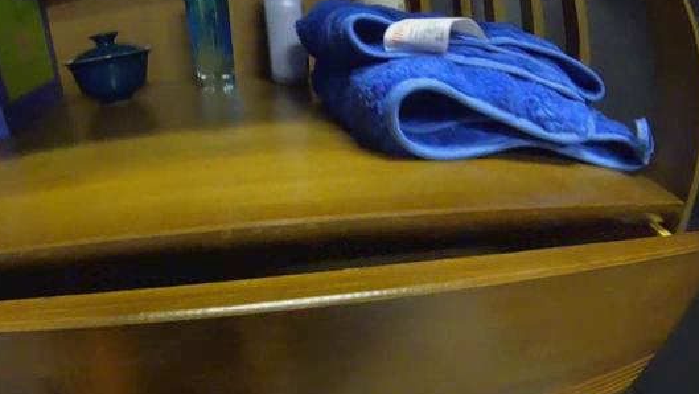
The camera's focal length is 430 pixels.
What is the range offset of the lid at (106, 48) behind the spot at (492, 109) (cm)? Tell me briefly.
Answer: About 12.0 centimeters further away.
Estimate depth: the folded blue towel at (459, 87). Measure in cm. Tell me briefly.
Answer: Maybe 17.5 centimeters.
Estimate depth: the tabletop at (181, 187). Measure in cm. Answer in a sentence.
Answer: That's 14.4 centimeters.
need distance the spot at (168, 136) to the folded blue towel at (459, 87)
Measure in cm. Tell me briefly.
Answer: About 14.2 centimeters.
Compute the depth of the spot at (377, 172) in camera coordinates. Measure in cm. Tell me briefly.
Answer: Close to 16.3 centimeters.
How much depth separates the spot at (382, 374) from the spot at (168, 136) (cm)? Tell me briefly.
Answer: Roughly 10.0 centimeters.
